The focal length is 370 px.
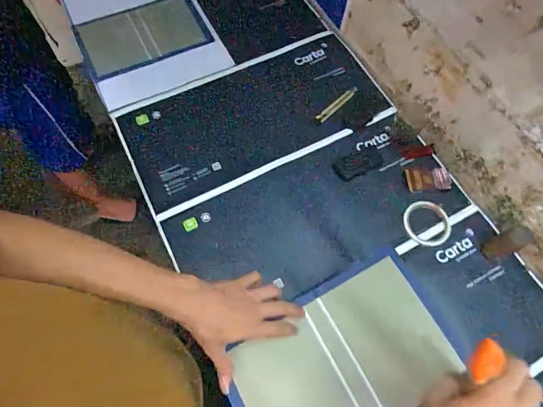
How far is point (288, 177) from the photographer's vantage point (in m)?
0.81

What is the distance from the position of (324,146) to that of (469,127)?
30.5 cm

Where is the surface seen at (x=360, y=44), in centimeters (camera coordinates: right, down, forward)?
(23.3, -41.9, 94.0)

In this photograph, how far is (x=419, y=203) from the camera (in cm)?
80.0

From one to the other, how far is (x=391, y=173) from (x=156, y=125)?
22.58 inches

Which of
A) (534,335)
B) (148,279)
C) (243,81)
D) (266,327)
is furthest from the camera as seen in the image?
(243,81)

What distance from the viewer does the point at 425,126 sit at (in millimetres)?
854

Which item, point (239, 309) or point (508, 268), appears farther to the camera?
point (508, 268)

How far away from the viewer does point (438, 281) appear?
74.6 centimetres

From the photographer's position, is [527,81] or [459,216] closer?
[527,81]

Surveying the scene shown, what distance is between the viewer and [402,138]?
2.853 ft

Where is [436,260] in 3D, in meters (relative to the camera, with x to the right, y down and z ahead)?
(0.339, 0.115, 0.761)

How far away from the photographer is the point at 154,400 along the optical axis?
49.1 cm

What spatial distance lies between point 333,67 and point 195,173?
0.47 meters

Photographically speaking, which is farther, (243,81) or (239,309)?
(243,81)

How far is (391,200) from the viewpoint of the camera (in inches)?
31.51

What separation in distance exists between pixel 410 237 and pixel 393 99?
346 mm

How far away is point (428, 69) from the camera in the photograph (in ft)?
2.61

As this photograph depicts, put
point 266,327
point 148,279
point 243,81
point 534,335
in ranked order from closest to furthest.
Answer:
point 148,279 < point 266,327 < point 534,335 < point 243,81

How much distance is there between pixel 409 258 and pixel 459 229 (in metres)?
0.13

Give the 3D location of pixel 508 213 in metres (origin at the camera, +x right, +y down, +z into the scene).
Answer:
(0.490, 0.019, 0.757)

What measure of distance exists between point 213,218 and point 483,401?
56.9cm

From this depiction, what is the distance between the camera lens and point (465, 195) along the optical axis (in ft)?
2.67
